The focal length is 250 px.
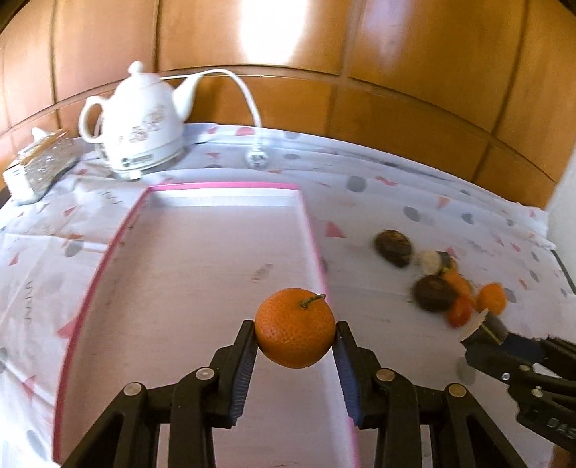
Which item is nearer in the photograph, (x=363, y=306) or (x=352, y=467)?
(x=352, y=467)

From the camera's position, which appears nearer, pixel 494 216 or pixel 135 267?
pixel 135 267

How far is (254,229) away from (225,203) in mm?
57

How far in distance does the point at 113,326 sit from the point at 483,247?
50.6 cm

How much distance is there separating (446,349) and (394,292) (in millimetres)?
79

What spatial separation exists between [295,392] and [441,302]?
16.2 cm

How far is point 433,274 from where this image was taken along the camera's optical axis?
0.777ft

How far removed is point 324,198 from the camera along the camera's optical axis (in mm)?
324

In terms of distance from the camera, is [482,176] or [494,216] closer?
[494,216]

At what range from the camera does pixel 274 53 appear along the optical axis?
0.37 metres

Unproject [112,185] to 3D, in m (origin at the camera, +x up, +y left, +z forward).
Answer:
(0.085, 0.274, 0.310)

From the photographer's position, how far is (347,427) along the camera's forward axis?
10.1cm

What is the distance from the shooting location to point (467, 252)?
0.995 feet

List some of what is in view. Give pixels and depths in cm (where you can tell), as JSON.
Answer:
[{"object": "pink-rimmed tray", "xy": [232, 186], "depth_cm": 28.0}, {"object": "white teapot", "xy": [140, 119], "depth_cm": 29.3}, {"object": "orange mandarin", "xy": [295, 326], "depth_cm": 9.6}, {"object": "tissue box", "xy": [39, 163]}]

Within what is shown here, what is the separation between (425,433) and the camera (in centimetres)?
12.5

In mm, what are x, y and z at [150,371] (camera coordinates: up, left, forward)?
(-93, 98, 133)

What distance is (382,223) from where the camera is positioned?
312mm

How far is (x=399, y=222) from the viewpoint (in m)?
0.32
